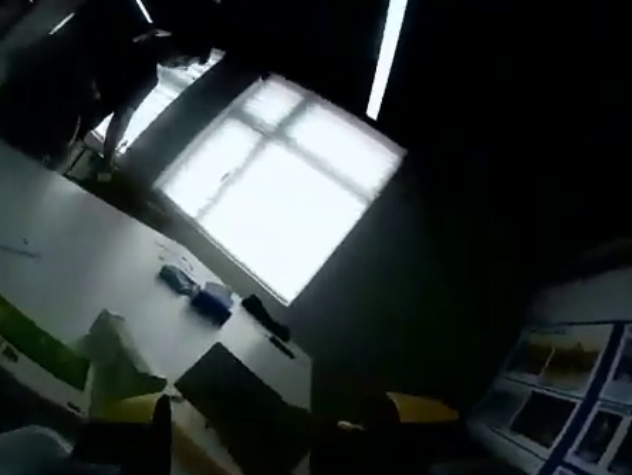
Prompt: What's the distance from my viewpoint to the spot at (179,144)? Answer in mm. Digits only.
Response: 2748

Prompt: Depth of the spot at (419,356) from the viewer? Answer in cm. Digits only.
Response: 211.7

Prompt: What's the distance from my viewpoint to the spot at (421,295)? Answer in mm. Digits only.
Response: 2266

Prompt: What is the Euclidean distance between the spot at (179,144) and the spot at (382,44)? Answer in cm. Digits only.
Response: 214.5

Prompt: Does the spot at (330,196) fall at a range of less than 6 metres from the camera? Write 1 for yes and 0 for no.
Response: 1

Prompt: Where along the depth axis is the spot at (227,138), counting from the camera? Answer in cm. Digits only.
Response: 279.5

